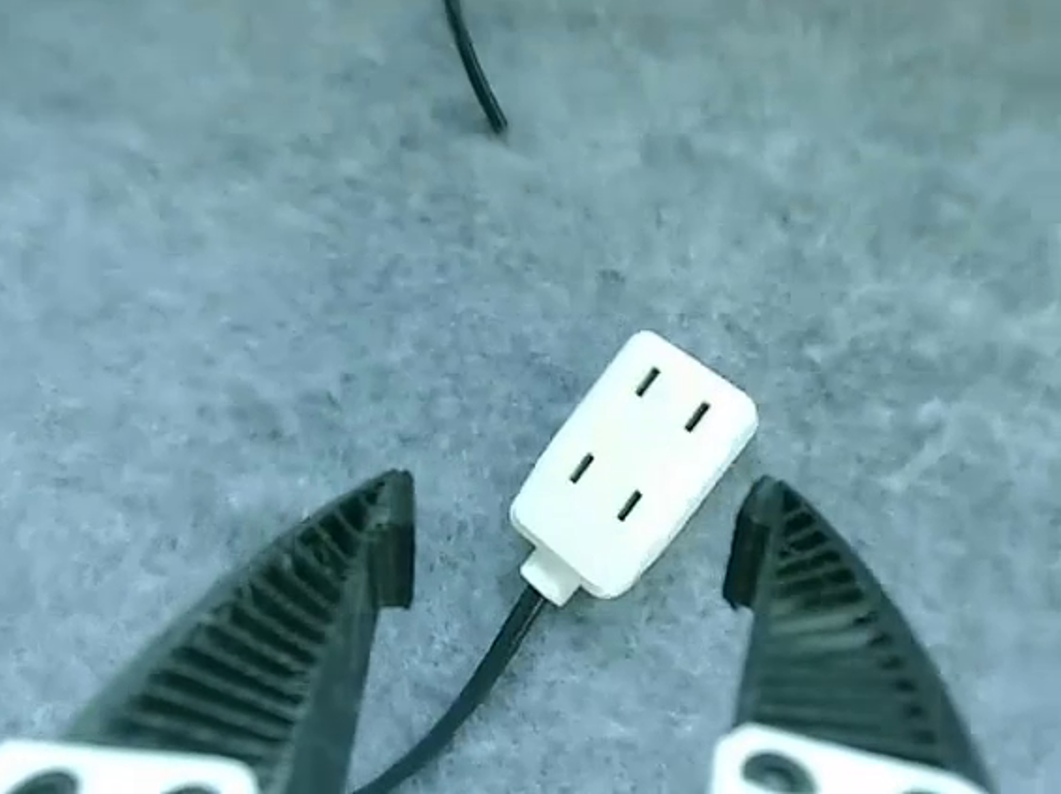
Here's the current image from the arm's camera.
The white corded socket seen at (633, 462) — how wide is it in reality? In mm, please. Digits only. 30
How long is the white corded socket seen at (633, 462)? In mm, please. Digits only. 56
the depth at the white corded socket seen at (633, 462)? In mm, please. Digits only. 166
